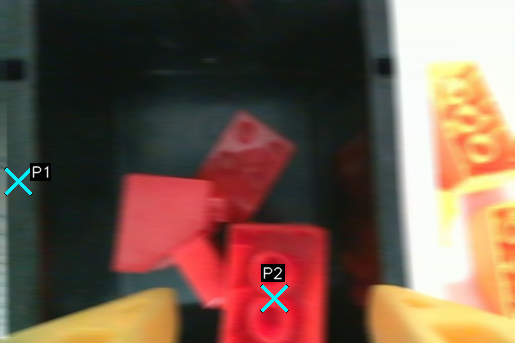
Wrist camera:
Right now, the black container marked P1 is 0.08 m from the gripper tips.
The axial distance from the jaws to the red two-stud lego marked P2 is 0.02 m.
